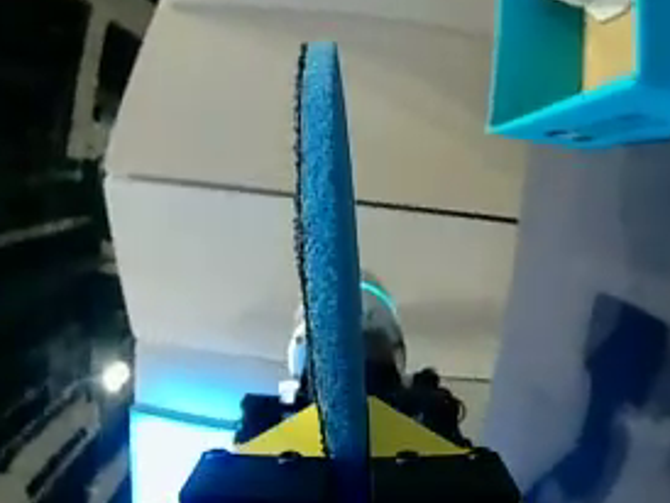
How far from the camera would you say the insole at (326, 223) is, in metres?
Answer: 0.087
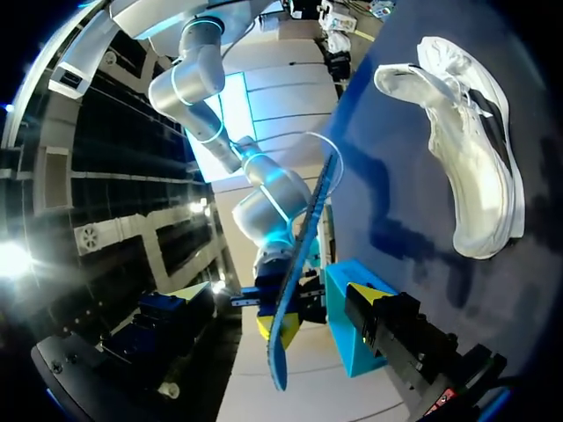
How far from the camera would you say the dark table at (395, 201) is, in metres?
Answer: 0.397
